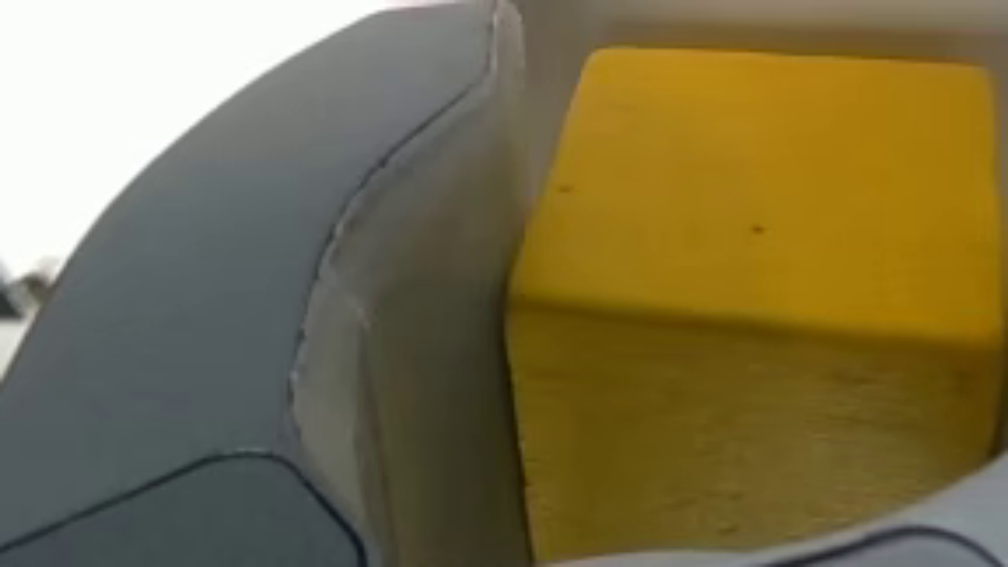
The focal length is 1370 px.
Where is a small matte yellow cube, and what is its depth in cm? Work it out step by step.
Pixel: (754, 281)
Edge pixels: (510, 308), (1000, 289)
Apparent size = √((1000 − 510)² + (308 − 289)²) = 490 px
True size ≈ 3.9 cm
Distance = focal length × true size / apparent size = 1370 × 3.9 / 490 = 10.9 cm
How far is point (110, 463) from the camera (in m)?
0.076
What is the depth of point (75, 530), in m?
0.073
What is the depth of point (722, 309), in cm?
11.0
